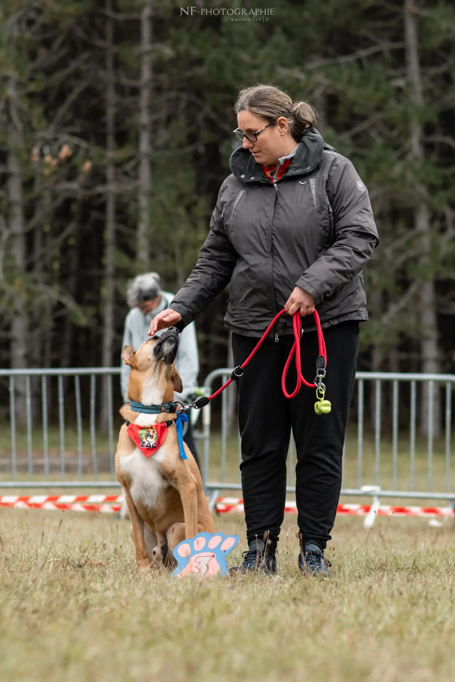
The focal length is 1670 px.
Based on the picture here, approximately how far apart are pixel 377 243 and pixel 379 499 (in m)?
6.64

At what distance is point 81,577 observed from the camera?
688 cm

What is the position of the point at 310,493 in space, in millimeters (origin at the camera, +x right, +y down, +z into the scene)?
(384, 704, 7719)

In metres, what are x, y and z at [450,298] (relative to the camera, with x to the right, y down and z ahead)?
(4.38, -0.83, 32.78)

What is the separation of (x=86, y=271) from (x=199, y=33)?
9.64m

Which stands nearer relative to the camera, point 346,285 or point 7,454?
point 346,285

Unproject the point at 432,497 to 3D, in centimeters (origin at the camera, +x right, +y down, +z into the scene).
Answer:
(173, 132, 1409)

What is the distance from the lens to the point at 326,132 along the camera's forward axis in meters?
26.8

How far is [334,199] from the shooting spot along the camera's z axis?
7.44 m

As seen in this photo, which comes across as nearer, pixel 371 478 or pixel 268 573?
pixel 268 573

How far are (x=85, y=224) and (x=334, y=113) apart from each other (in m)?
8.18

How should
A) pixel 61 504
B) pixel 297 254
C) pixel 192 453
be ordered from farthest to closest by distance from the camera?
1. pixel 61 504
2. pixel 192 453
3. pixel 297 254

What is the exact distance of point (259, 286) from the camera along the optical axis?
7.53 metres

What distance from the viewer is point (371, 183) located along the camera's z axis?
27.6 meters

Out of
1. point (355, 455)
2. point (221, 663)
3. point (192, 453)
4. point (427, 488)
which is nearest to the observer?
point (221, 663)

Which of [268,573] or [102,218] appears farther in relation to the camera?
[102,218]

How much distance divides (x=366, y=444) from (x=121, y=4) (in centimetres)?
910

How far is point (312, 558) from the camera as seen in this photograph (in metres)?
7.57

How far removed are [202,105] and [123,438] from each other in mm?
24159

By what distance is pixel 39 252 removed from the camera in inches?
1377

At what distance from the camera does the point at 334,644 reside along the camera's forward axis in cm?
493

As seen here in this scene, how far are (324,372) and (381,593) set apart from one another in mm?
1339

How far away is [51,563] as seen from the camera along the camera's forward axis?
737cm
